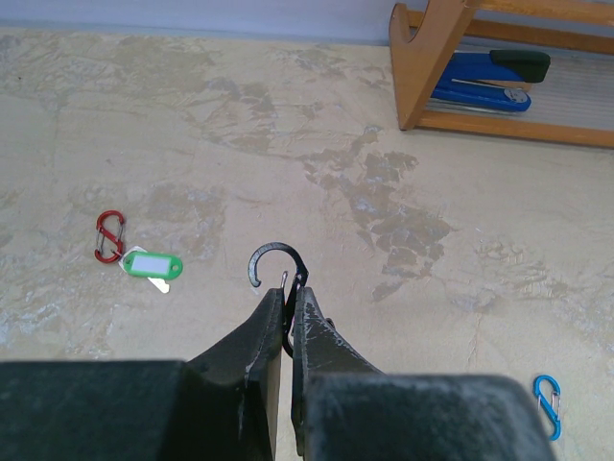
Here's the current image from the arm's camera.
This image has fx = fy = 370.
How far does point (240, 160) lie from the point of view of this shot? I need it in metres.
Point (240, 160) sits about 0.385 m away.
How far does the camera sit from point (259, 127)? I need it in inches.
The camera is 16.0 in from point (259, 127).
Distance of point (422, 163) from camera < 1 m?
yep
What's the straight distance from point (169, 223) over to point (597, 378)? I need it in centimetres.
Estimated: 41.3 cm.
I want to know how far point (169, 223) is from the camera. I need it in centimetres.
34.6 cm or so.
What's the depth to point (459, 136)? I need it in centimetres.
43.5 cm, roughly.
